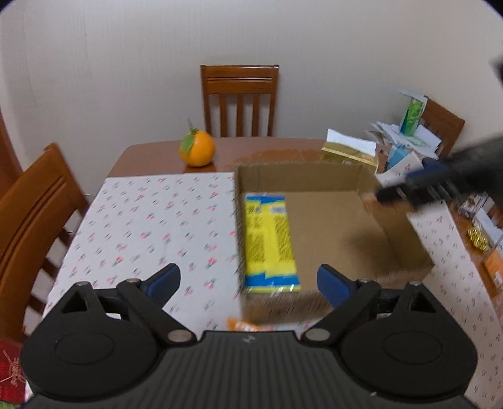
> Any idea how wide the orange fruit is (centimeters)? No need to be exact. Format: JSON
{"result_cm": 8}
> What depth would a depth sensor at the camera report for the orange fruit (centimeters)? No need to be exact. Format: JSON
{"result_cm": 47}
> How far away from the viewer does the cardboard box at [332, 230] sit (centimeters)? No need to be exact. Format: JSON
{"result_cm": 36}
